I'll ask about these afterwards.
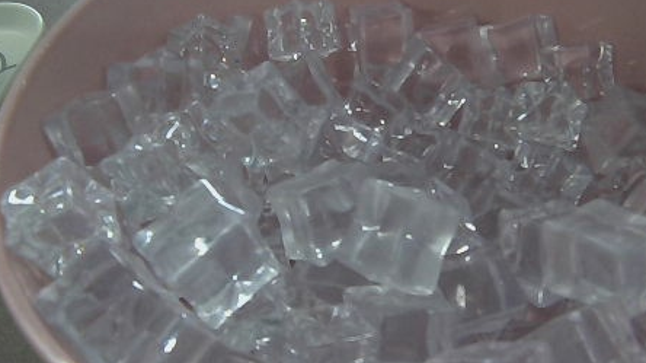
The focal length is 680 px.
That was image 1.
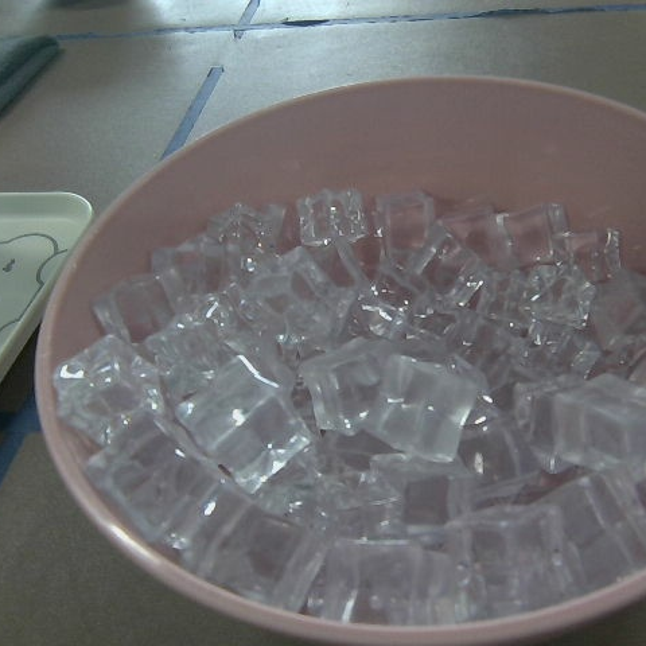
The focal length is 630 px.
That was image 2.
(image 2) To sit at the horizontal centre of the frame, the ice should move right.
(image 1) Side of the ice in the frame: left.
